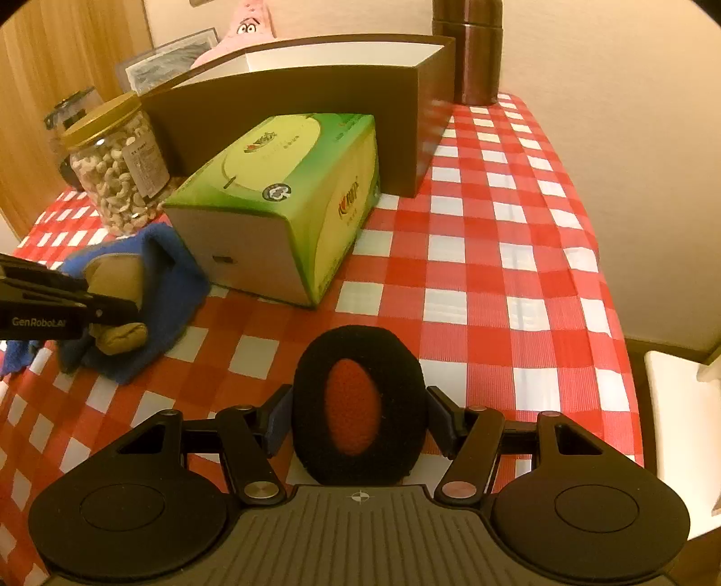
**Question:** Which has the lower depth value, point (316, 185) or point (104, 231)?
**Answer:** Point (316, 185).

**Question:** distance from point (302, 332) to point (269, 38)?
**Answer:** 575 mm.

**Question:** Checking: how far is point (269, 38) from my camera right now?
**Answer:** 447 mm.

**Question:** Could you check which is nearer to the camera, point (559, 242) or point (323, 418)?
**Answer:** Point (323, 418).

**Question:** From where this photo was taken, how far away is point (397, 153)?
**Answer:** 249 mm.

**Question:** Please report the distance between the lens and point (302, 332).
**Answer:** 206 mm.

